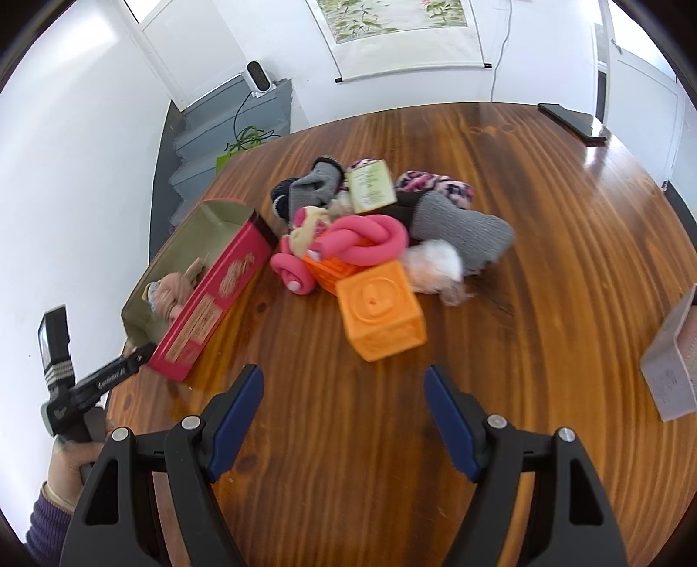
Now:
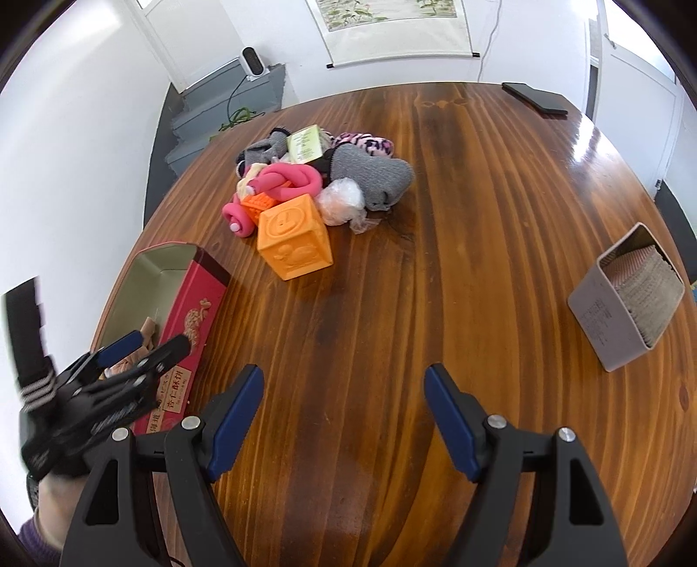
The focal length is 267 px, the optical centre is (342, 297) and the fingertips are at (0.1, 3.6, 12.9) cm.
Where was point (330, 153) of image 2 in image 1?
[410, 201]
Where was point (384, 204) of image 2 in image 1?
[477, 268]
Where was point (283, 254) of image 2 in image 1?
[377, 339]
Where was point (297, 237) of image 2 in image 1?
[400, 323]
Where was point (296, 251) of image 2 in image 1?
[392, 335]
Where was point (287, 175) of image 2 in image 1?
[364, 233]
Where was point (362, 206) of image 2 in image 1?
[462, 277]
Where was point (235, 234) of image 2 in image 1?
[293, 292]
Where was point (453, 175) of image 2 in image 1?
[533, 227]
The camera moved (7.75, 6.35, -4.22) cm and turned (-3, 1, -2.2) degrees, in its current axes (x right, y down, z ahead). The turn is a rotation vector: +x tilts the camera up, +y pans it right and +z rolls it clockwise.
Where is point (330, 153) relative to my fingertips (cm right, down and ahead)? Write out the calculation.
In image 1: (410, 201)
Lens distortion: too large to triangulate
Estimated depth: about 28.8 cm
Right of the camera: about -1.5 cm
Down from the camera: about -17.2 cm
Offset = (right, down, depth) - fingertips = (-1.5, -17.2, 28.8) - (0.1, 3.6, 12.9) = (-1.6, -20.8, 15.9) cm
Is that point where the fingertips would close? no
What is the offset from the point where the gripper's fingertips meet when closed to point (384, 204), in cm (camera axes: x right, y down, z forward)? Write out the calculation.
In image 1: (477, 268)
Lens distortion: too large to triangulate
Estimated depth: about 26.5 cm
Right of the camera: about 4.4 cm
Down from the camera: about -9.7 cm
Offset = (right, down, depth) - fingertips = (4.4, -9.7, 26.5) - (0.1, 3.6, 12.9) = (4.3, -13.3, 13.6) cm
Is that point where the fingertips would close? no
